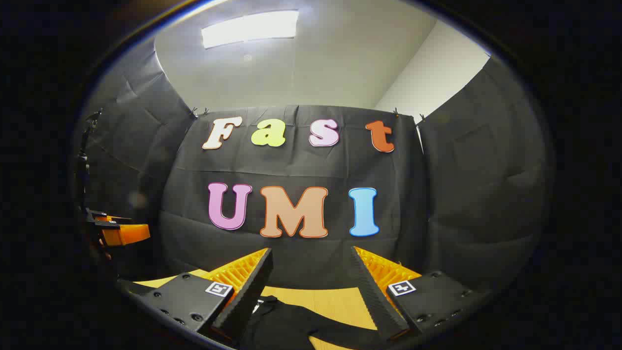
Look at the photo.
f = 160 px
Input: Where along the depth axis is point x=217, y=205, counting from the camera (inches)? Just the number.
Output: 33.5
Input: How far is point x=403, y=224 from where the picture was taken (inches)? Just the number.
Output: 32.7
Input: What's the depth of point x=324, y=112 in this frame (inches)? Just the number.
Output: 47.0
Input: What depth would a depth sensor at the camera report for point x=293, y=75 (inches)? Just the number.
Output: 78.2
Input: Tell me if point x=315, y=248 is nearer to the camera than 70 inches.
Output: Yes
